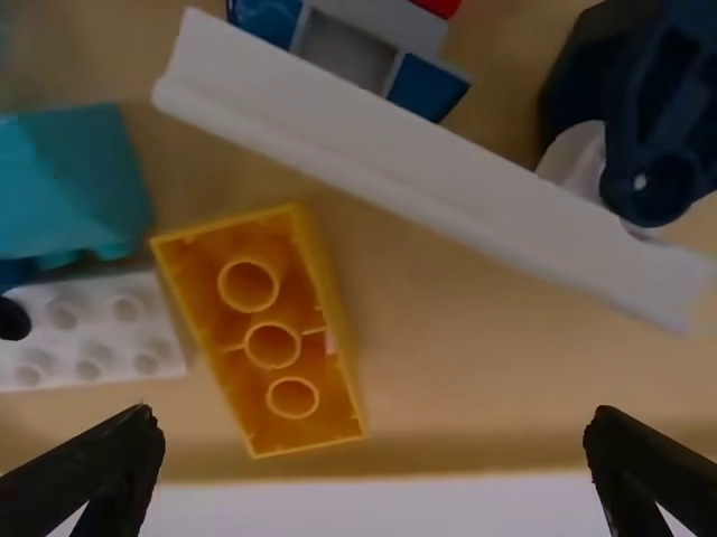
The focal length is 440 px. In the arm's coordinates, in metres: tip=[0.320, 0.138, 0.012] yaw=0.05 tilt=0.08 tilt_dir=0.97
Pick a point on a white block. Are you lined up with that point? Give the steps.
White block: at (95, 330)
Going straight down, the gripper lands at: (363, 342)
Offset right in the image ≈ -0.074 m
Offset up in the image ≈ 0.009 m
Image right, in the arm's axes = (cos(yaw), sin(yaw)) = (cos(0.05), sin(0.05)) = (0.999, 0.050)
Image up, in the arm's axes = (-sin(yaw), cos(yaw)) = (-0.050, 0.999)
Move = offset right × image right + offset up × image up = -0.074 × (0.999, 0.050) + 0.009 × (-0.050, 0.999) = (-0.074, 0.005) m
Target = tip + move = (0.320, 0.138) + (-0.074, 0.005) = (0.246, 0.143) m
Distance to move = √((-0.074)² + 0.005²) = 0.074 m
Lined up (within 0.02 m)? 0.074 ≥ 0.02, so no
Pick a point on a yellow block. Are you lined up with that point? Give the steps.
Yellow block: at (267, 335)
Going straight down, the gripper lands at: (363, 342)
Offset right in the image ≈ -0.026 m
Offset up in the image ≈ 0.010 m
Image right, in the arm's axes = (cos(yaw), sin(yaw)) = (cos(0.05), sin(0.05)) = (0.999, 0.050)
Image up, in the arm's axes = (-sin(yaw), cos(yaw)) = (-0.050, 0.999)
Move = offset right × image right + offset up × image up = -0.026 × (0.999, 0.050) + 0.010 × (-0.050, 0.999) = (-0.026, 0.009) m
Target = tip + move = (0.320, 0.138) + (-0.026, 0.009) = (0.294, 0.147) m
Distance to move = √((-0.026)² + 0.009²) = 0.028 m
Lined up (within 0.02 m)? 0.028 ≥ 0.02, so no
